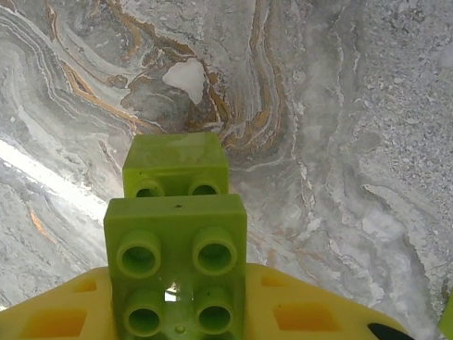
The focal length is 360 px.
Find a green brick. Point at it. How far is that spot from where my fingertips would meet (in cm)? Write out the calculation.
Where the fingertips would meet: pixel (178, 285), depth: about 9.3 cm
Green brick: pixel (176, 247), depth: about 8.0 cm
Ahead = object depth - fingertip depth = 8.0 - 9.3 = -1.3 cm
Right of the fingertips: about -0.1 cm
Down from the fingertips: about -1.3 cm
Total distance = sqrt(ahead^2 + right^2 + down^2) = sqrt((-1.3)^2 + (-0.1)^2 + (-1.3)^2) = 1.8 cm
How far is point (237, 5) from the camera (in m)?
0.165
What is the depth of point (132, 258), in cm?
8.1
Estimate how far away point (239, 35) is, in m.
0.169
